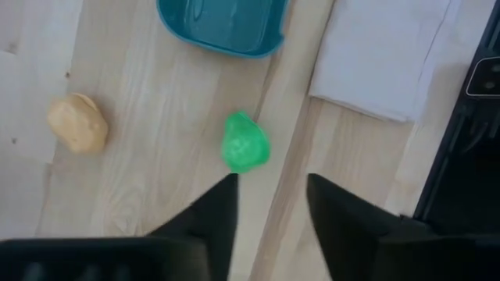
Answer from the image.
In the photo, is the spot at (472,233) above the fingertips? No.
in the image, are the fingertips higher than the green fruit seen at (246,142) No.
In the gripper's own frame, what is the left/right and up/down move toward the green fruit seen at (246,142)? It's 1.6 centimeters left and 2.4 centimeters down in the gripper's frame.
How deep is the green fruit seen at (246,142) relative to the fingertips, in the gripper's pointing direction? Approximately 12.5 centimeters.
